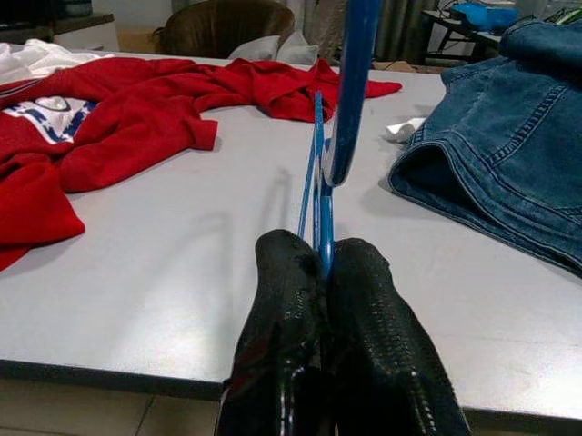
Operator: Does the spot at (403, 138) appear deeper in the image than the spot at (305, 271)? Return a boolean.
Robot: True
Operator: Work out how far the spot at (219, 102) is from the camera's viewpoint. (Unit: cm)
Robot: Around 49.7 centimetres.
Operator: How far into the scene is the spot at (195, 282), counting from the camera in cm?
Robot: Around 22.8 centimetres.
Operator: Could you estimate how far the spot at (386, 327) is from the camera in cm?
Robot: Around 6.2 centimetres.
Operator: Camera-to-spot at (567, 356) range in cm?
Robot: Around 20.0 centimetres.
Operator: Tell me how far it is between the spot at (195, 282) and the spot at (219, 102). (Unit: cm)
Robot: Around 33.4 centimetres.
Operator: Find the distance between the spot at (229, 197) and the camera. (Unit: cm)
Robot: Around 31.2 centimetres.
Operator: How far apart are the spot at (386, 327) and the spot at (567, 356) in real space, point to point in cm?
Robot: Around 20.1 centimetres.
